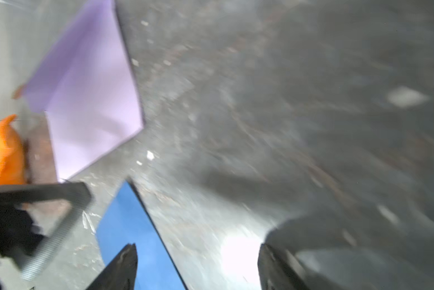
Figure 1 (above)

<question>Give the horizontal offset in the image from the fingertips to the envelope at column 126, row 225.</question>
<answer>Left by 69 millimetres.</answer>
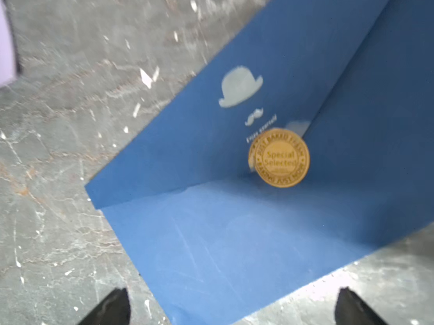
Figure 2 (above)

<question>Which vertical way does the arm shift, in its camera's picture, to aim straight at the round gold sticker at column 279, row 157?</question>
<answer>Up.</answer>
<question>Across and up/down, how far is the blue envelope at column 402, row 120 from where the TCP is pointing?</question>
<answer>Right by 64 millimetres / up by 53 millimetres.</answer>
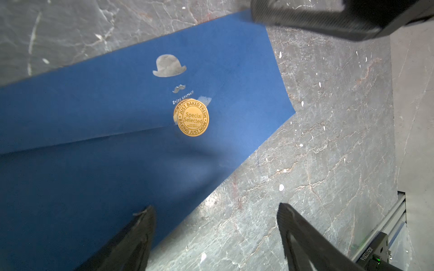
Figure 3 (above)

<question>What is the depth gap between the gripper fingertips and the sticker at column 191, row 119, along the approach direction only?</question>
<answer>41 millimetres.</answer>
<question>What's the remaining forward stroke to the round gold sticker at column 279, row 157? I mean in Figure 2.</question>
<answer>44 millimetres.</answer>
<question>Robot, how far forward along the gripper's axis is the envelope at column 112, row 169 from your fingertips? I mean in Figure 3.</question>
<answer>6 millimetres.</answer>
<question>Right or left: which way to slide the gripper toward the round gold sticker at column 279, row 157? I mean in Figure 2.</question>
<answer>Right.</answer>
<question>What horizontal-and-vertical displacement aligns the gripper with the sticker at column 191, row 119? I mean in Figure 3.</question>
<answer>Left by 19 millimetres / up by 44 millimetres.</answer>
